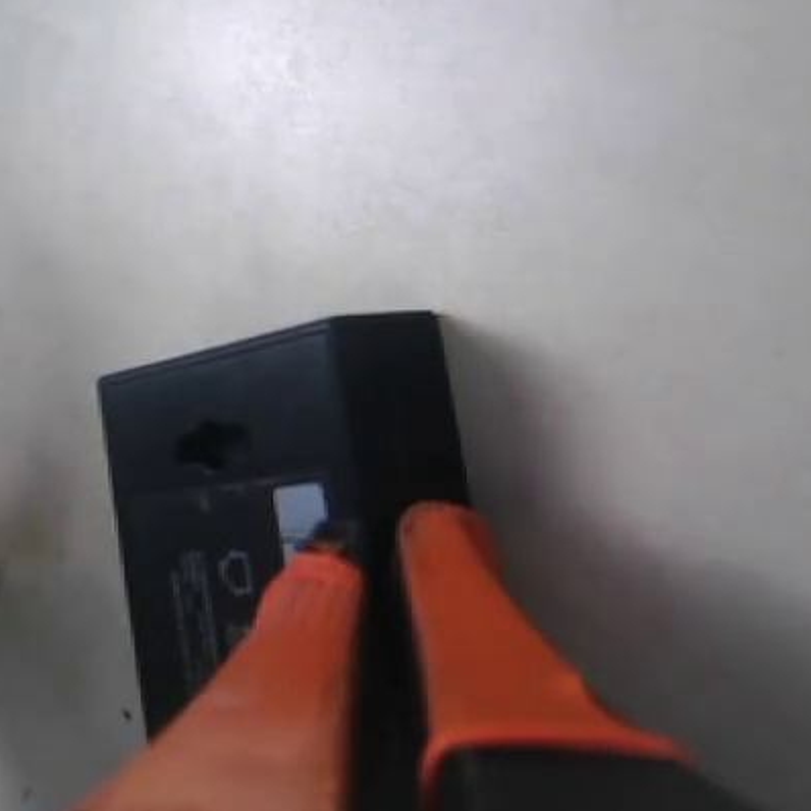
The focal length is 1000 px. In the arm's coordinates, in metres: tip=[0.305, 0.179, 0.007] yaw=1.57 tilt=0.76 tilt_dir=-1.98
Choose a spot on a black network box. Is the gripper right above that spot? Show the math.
Black network box: pixel (206, 494)
Spot straight below the gripper: (497, 564)
Error right in the image ≈ -0.026 m
Error up in the image ≈ 0.011 m
Image right, in the arm's axes = (cos(yaw), sin(yaw)) = (cos(1.57), sin(1.57)) = (0.001, 1.000)
Image up, in the arm's axes = (-sin(yaw), cos(yaw)) = (-1.000, 0.001)
Move = error right · image right + error up · image up = -0.026 · (0.001, 1.000) + 0.011 · (-1.000, 0.001) = (-0.011, -0.026) m
Target = tip + move = (0.305, 0.179) + (-0.011, -0.026) = (0.294, 0.153) m
Length of the move = √((-0.011)² + (-0.026)²) = 0.028 m
Lined up (within 0.02 m)? 0.028 ≥ 0.02, so no
